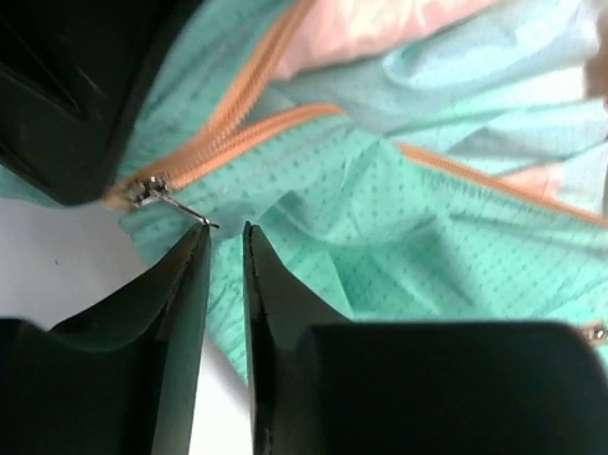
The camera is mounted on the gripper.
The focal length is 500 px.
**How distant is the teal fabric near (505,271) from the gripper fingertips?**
19 centimeters

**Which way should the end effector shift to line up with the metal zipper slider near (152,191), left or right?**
left

